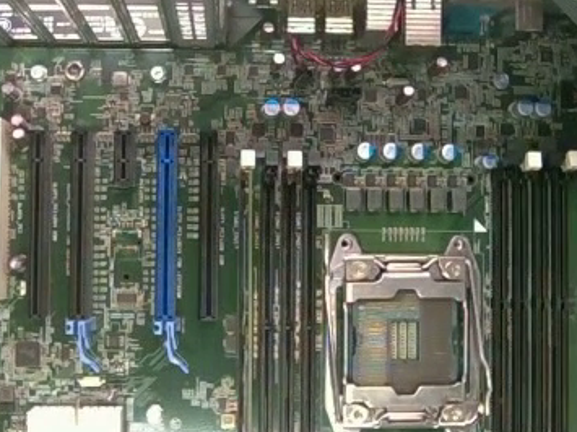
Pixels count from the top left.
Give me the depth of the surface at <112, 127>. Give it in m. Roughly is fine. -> 0.31 m
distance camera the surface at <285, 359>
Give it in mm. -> 313 mm
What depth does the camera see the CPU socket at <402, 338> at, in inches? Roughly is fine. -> 13 in
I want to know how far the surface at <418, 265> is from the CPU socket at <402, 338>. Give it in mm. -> 37 mm
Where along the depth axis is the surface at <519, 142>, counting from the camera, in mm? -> 332 mm
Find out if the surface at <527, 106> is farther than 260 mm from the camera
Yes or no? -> Yes
